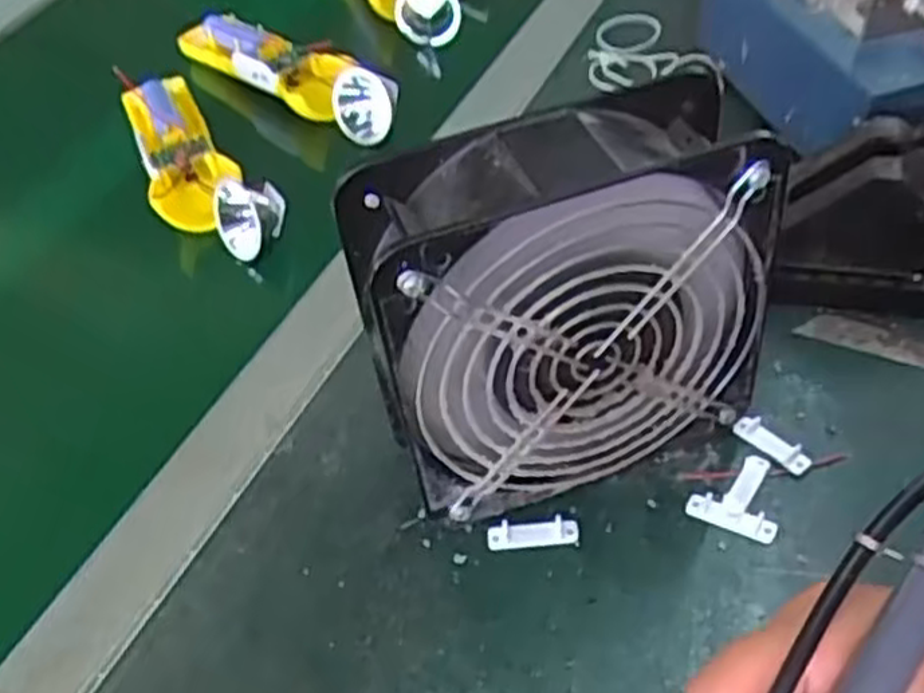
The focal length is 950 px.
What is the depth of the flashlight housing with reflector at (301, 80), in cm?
65.0
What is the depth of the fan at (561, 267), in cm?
36.7
